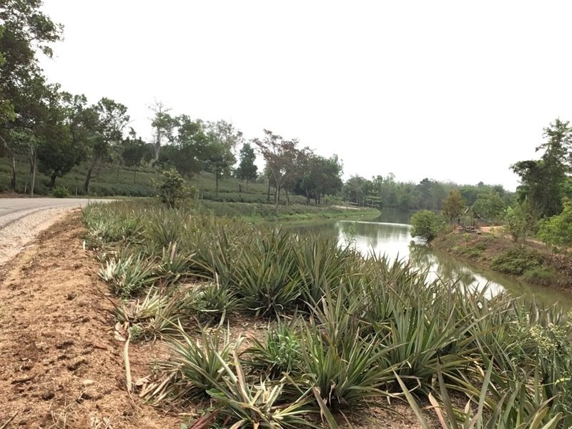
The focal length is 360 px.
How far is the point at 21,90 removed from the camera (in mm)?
18297

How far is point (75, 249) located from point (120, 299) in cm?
275

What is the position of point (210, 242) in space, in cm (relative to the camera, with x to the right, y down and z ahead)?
(-107, 40, 515)

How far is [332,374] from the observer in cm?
221

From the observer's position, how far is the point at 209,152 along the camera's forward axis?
42.9 metres

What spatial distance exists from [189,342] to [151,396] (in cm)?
44

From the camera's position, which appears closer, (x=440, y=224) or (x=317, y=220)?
(x=440, y=224)

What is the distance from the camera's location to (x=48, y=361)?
232cm

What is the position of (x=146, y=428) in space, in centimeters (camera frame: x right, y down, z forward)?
(-75, 114, 193)

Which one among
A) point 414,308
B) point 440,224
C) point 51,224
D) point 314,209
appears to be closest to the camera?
point 414,308

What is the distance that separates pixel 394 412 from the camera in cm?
221

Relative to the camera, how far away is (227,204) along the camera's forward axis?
4125cm

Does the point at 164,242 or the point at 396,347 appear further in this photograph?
the point at 164,242

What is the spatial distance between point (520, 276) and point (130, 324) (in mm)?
21530

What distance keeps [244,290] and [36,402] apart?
7.34ft

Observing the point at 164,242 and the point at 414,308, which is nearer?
the point at 414,308

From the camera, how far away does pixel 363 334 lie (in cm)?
305

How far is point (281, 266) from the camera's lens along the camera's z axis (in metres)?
4.23

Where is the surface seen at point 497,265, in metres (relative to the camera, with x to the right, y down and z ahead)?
(12.54, 3.03, 21.45)

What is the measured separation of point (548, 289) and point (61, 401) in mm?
20937

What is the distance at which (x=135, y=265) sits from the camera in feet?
14.9

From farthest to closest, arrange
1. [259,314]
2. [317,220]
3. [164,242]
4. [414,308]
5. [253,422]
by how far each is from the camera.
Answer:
[317,220]
[164,242]
[259,314]
[414,308]
[253,422]

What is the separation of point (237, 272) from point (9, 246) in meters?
5.26
